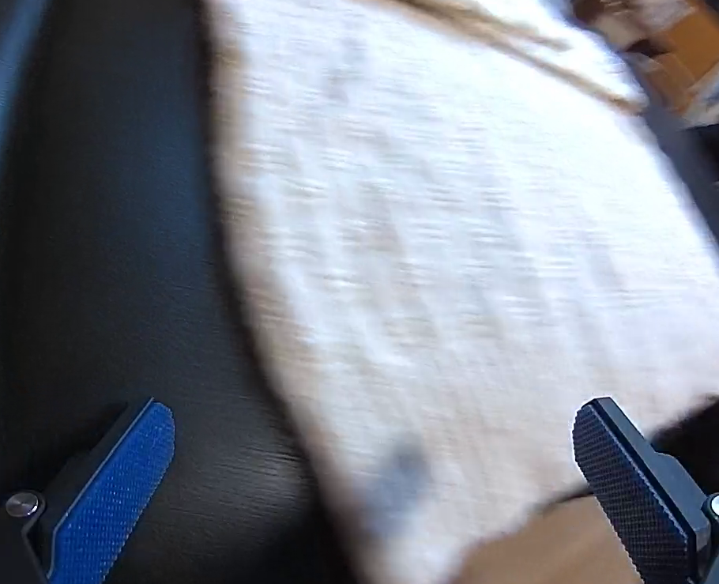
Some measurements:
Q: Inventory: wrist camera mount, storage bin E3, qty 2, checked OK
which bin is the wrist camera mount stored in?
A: bin E3
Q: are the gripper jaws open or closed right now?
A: open
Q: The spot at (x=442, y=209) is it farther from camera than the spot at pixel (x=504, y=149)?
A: no
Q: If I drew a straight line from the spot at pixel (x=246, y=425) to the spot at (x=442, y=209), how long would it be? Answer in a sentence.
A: It comes to 117 mm.
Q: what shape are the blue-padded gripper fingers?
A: They are long, narrow and straight-sided, with angled tips.
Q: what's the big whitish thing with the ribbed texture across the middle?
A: a piece of fabric, maybe a towel or blanket
